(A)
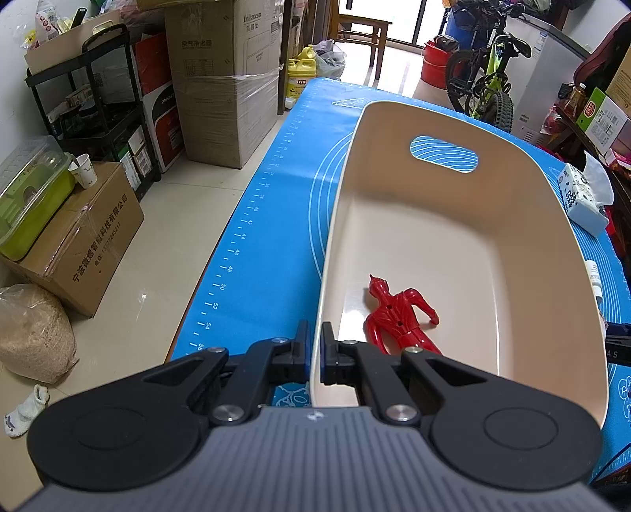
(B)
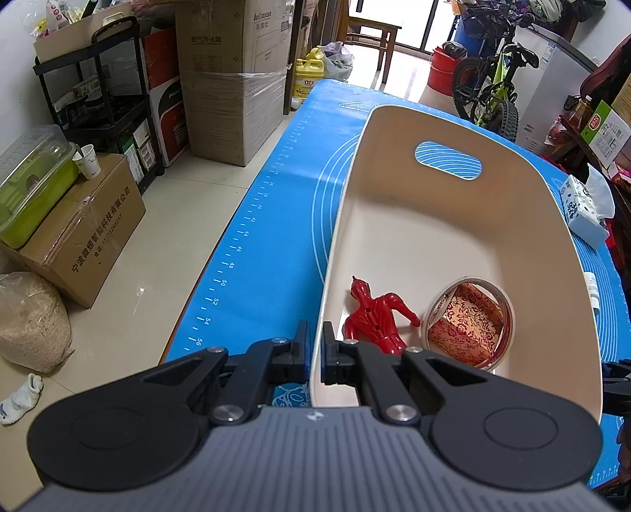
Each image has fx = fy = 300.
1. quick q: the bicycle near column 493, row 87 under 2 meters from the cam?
yes
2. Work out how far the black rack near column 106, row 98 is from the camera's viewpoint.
roughly 0.565 meters
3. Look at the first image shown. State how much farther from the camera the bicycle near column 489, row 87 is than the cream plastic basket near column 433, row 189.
roughly 0.473 meters
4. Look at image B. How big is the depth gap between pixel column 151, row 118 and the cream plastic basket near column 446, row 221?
roughly 0.446 meters
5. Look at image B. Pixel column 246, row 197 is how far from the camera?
roughly 0.319 meters
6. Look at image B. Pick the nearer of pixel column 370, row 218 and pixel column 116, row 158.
pixel column 370, row 218
